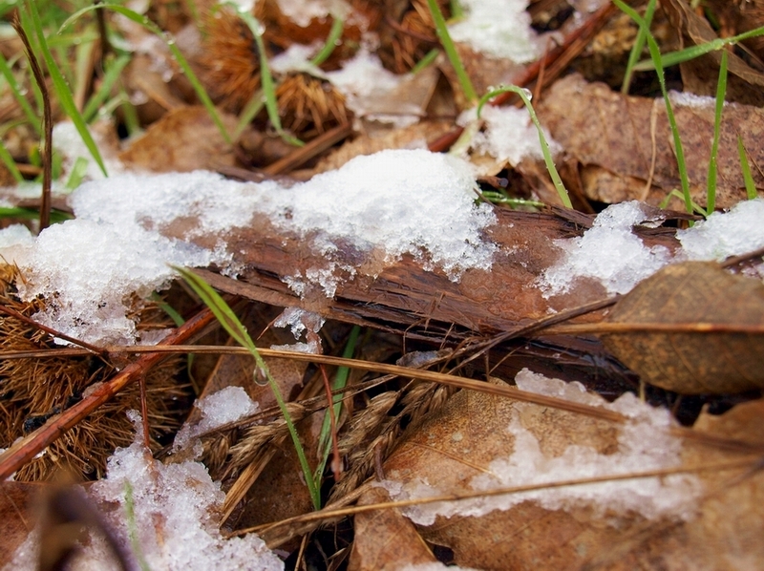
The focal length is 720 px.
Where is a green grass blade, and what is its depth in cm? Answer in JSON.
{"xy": [259, 361], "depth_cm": 19.3}
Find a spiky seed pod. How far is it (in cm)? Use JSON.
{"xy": [229, 59], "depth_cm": 30.9}
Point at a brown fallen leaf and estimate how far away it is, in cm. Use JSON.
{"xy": [182, 142], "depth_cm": 30.7}
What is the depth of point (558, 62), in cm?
27.9
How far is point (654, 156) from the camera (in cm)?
24.8
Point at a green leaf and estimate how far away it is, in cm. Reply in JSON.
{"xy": [541, 137], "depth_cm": 21.7}
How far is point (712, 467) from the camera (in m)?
0.17
